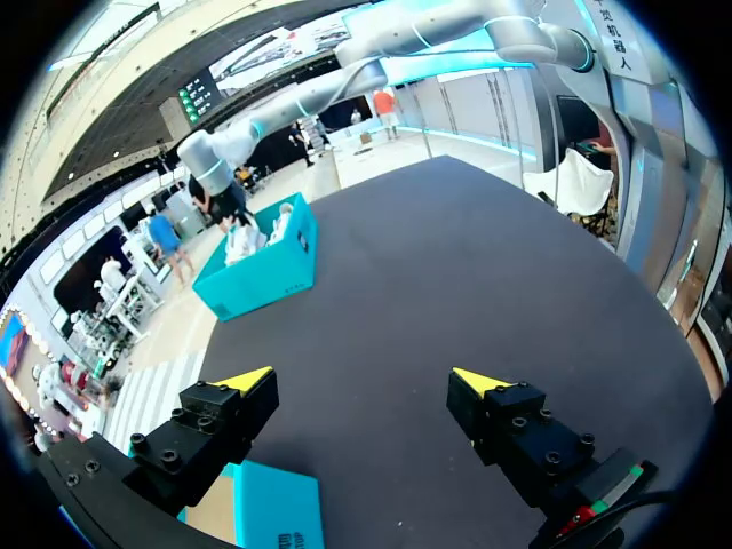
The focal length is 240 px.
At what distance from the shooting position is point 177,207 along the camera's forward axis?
5439mm

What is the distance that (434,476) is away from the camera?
0.661 feet

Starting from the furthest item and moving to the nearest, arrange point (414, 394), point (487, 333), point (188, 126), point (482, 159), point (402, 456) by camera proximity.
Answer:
point (188, 126), point (482, 159), point (487, 333), point (414, 394), point (402, 456)

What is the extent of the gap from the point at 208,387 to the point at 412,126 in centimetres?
736.5

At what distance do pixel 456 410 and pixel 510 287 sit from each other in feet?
1.109

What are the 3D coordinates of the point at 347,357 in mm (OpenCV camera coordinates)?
(-27, 125, 380)

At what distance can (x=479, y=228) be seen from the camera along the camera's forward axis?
50.9cm

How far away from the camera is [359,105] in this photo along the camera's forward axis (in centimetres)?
585.5

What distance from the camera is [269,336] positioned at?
0.483 m

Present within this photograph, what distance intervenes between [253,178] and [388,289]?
758.5 cm

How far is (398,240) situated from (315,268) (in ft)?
0.734

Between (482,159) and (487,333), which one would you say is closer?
(487,333)

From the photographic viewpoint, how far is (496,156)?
2.923 meters

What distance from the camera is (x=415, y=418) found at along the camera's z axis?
0.269 meters

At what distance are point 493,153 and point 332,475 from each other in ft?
13.615

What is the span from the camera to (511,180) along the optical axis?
227.3 centimetres

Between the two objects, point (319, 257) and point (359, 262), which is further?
point (319, 257)

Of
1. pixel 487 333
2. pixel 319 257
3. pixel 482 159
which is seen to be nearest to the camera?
pixel 487 333

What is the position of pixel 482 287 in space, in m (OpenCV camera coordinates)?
(0.206, 0.013, 0.385)

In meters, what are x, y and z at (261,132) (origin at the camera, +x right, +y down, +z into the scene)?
(-0.283, -0.410, 0.536)

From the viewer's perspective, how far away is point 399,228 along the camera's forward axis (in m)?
0.623

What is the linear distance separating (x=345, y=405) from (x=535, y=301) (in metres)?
0.336

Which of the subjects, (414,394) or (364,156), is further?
(364,156)
